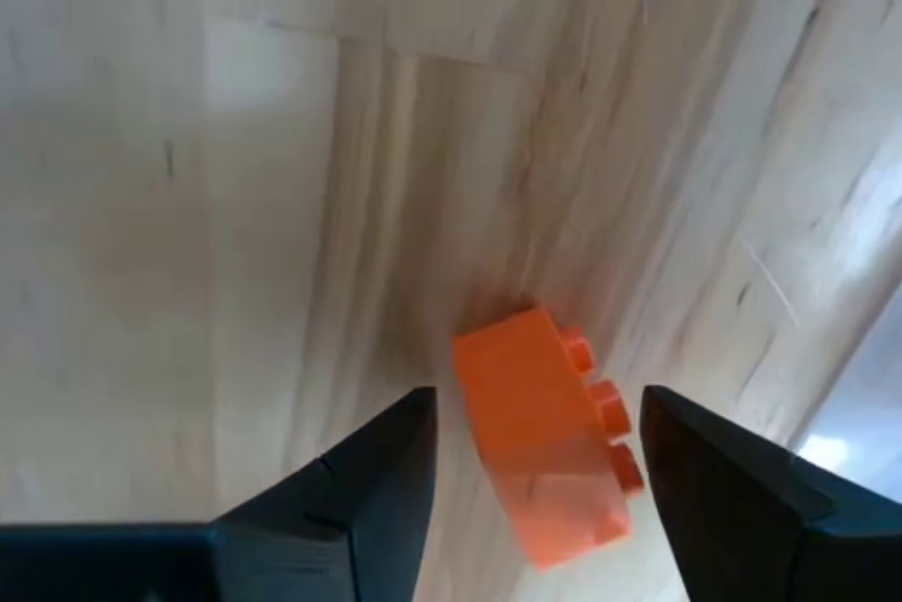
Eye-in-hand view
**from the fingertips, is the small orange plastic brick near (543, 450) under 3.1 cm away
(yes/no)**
yes

